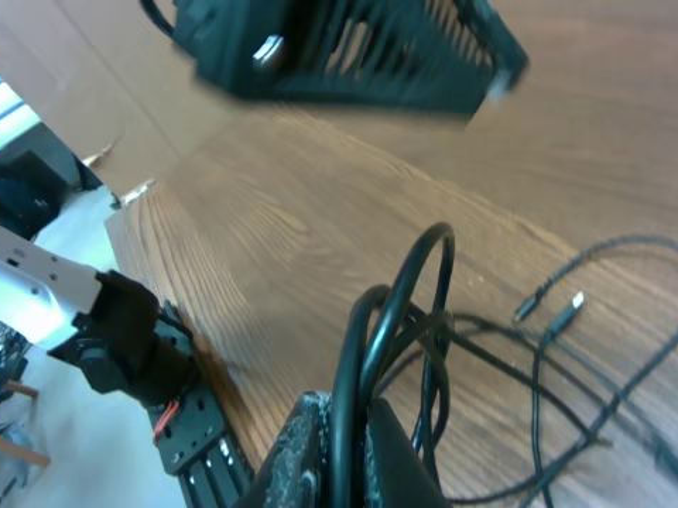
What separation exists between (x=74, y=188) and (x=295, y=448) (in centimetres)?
394.3

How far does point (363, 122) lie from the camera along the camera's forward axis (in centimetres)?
75.6

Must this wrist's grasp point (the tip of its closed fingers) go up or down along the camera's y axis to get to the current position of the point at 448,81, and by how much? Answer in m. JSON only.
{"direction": "up", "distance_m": 0.083}

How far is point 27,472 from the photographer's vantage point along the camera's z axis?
5.417 feet

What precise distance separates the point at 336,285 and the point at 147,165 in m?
0.591

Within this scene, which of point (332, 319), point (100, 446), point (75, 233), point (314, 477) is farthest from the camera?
point (75, 233)

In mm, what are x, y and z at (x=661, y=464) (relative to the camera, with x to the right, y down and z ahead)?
(216, 142, 295)

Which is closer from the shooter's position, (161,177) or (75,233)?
(161,177)

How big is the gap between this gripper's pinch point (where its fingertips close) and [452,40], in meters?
0.102

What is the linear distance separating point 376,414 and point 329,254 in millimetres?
494

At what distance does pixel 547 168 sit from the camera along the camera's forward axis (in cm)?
51.3

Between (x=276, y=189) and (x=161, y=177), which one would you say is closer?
(x=276, y=189)

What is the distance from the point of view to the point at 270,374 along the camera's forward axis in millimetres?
489

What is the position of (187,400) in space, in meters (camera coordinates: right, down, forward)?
(-0.155, 0.150, 0.476)

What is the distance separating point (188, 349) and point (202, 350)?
0.038 meters

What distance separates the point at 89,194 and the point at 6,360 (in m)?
1.556

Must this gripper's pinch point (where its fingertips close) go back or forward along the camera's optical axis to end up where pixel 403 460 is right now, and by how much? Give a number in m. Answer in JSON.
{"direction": "back", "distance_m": 0.028}

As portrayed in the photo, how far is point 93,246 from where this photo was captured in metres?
2.737

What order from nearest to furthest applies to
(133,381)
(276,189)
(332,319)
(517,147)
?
(133,381) → (332,319) → (517,147) → (276,189)

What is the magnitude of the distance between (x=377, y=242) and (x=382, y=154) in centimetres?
17.9

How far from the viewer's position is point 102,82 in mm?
829

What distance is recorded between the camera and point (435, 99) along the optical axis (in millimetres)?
131

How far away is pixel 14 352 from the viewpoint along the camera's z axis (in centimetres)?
215.6

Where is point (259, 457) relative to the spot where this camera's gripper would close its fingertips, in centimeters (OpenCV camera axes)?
(-7.8, 15.6, 33.5)

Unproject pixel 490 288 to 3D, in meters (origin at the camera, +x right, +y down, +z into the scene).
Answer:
(0.149, 0.034, 0.443)

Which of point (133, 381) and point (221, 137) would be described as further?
point (221, 137)

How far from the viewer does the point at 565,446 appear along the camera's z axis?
1.071 feet
